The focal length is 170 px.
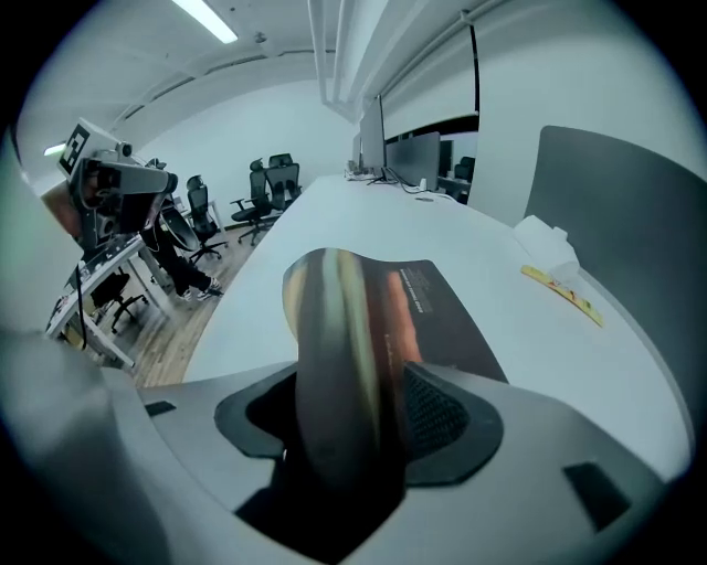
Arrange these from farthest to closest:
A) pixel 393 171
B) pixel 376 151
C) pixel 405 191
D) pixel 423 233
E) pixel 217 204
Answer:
1. pixel 217 204
2. pixel 393 171
3. pixel 376 151
4. pixel 405 191
5. pixel 423 233

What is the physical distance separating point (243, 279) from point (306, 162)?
326.8 centimetres

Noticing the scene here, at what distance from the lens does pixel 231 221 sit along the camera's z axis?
9.560ft

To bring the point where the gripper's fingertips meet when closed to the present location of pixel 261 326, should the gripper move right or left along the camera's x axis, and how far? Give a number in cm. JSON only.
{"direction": "left", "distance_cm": 8.3}

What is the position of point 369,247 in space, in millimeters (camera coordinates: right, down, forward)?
(24, -52, 257)

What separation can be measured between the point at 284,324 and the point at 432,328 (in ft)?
0.44

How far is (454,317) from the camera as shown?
14.1 centimetres

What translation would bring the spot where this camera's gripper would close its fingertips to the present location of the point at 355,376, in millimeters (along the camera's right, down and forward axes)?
(8, 17, 4)

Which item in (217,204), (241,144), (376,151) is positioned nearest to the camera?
(376,151)

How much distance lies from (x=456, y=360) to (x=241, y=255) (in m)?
2.55

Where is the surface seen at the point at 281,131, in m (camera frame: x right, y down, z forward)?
(-1.273, -2.608, 2.202)

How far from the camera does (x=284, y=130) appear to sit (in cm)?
220.3

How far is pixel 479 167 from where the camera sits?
0.60 metres

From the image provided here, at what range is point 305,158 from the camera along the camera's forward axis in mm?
2540

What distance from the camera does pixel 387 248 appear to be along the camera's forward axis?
0.25 m

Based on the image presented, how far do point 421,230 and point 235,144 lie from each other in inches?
149.21

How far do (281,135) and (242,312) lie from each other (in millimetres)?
3516

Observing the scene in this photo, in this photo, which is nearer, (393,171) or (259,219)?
(393,171)

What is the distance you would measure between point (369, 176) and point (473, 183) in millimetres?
951

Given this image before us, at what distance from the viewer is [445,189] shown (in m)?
1.66

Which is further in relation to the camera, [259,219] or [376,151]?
[259,219]

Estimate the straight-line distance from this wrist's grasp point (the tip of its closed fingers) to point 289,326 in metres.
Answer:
0.07

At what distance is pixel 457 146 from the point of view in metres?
2.05

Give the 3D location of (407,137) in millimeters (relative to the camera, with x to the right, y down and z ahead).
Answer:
(496, -1341, 1236)

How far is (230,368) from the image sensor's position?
112 millimetres

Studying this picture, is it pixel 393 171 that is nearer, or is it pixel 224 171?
pixel 393 171
